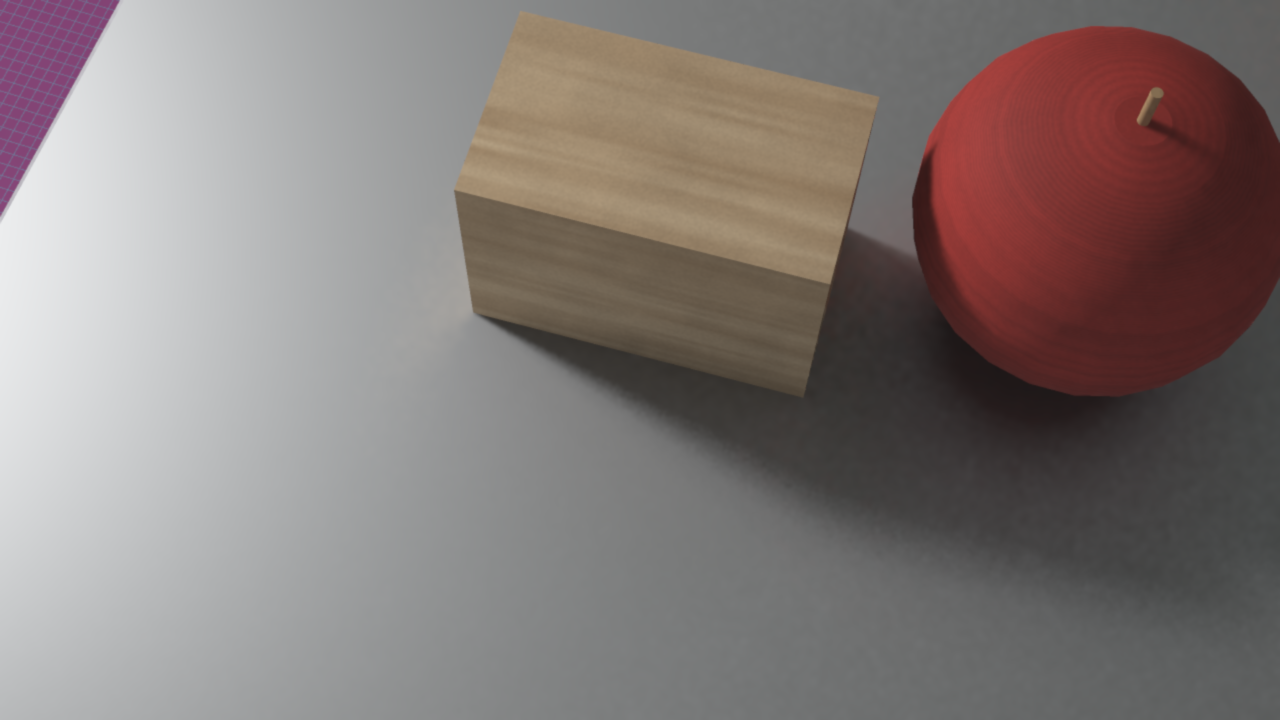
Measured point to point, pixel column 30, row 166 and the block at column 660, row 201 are seventeen centimetres apart.
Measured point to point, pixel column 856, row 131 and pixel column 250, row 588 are seventeen centimetres apart.
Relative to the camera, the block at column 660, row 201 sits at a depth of thirty-eight centimetres.
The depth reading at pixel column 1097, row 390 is thirty-nine centimetres.
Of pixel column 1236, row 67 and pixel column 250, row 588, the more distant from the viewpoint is pixel column 1236, row 67.
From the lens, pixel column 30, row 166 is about forty-four centimetres away.
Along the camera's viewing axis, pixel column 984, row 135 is thirty-eight centimetres out.
